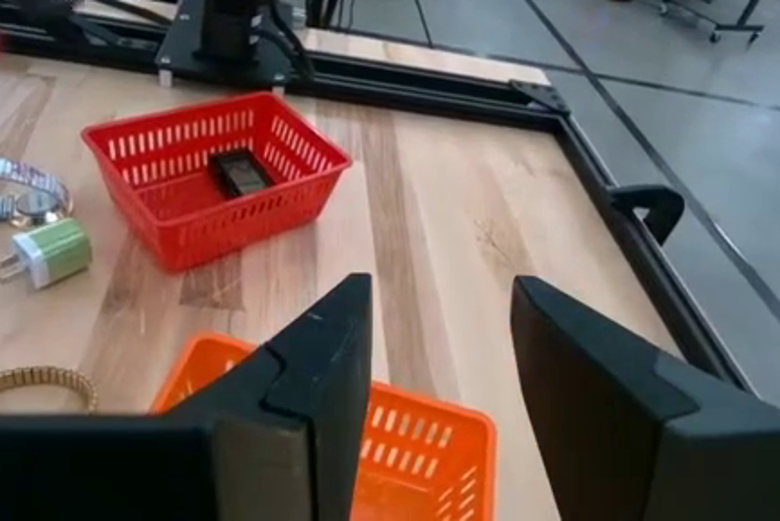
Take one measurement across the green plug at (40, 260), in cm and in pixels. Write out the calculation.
Physical size ≈ 3.3 cm
Endpoints: (28, 233), (51, 284)
Size in pixels = √((51 − 28)² + (284 − 233)²) = 56 px
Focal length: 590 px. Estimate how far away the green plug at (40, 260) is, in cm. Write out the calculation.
Depth = focal length × physical size / size in pixels = 590 × 3.3 / 56 = 34.8 cm
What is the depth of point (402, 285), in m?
0.424
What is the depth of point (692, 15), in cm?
484.3
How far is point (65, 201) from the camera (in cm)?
40.5
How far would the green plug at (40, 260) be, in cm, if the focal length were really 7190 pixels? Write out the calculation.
Depth = focal length × physical size / size in pixels = 7190 × 3.3 / 56 = 423.7 cm
